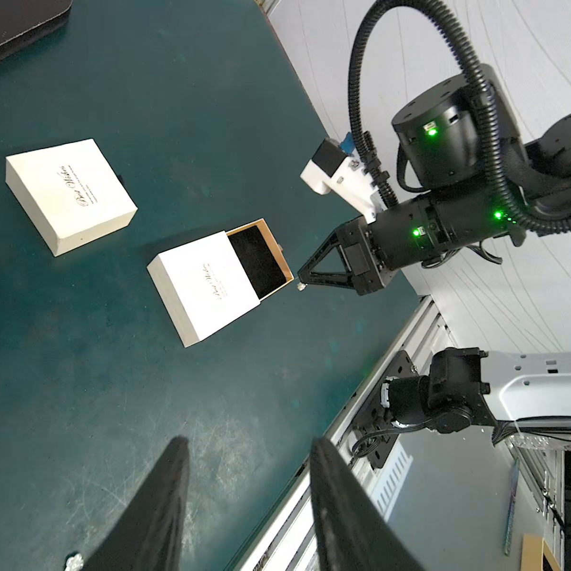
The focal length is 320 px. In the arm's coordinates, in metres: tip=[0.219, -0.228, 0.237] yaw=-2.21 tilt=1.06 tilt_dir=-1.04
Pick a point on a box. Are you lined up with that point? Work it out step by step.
Box: pixel (64, 185)
Going straight down, the gripper lands at: (93, 451)
Error right in the image ≈ -0.073 m
Error up in the image ≈ 0.195 m
Image right, in the arm's axes = (cos(yaw), sin(yaw)) = (cos(-2.21), sin(-2.21)) = (-0.597, -0.803)
Image up, in the arm's axes = (-sin(yaw), cos(yaw)) = (0.803, -0.597)
Move = error right * image right + error up * image up = -0.073 * (-0.597, -0.803) + 0.195 * (0.803, -0.597) = (0.200, -0.058) m
Target = tip + move = (0.219, -0.228) + (0.200, -0.058) = (0.419, -0.286) m
Length of the move = sqrt(0.200^2 + (-0.058)^2) = 0.208 m
Lined up (within 0.02 m)? 0.208 >= 0.02, so no
